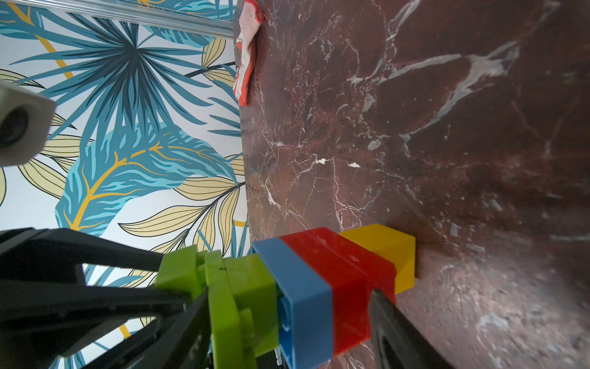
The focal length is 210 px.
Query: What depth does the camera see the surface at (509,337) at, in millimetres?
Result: 99 millimetres
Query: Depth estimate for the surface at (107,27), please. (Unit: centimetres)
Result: 54.4 centimetres
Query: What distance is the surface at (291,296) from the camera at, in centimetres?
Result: 8.7 centimetres
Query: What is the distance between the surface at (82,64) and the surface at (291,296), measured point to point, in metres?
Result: 0.756 metres
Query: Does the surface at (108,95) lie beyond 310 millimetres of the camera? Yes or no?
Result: yes
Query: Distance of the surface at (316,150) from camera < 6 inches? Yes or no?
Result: no
